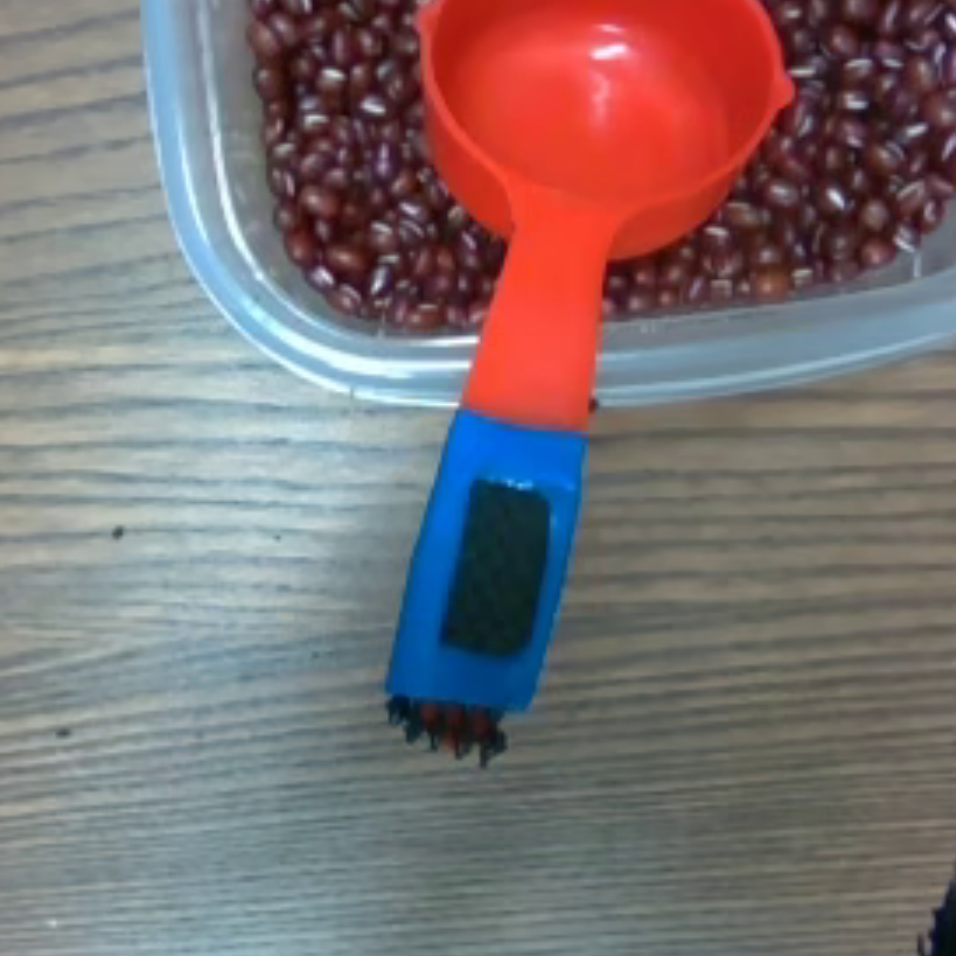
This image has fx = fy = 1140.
- How wide does the hand have to open to take the blue handle?
- 2.2 centimeters or so.
- Need the blue handle's length.
- Estimated 4.3 centimeters.
- Which is more close to camera, the blue handle or the orange scoop?
- The blue handle, I think.
